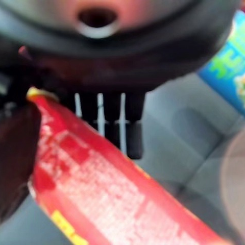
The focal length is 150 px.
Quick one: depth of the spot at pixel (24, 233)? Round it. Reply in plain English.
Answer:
22 cm, roughly.
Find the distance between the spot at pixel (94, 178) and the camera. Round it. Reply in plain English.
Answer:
Maybe 7 cm.
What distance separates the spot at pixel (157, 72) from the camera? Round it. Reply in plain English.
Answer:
It's about 7 cm away.
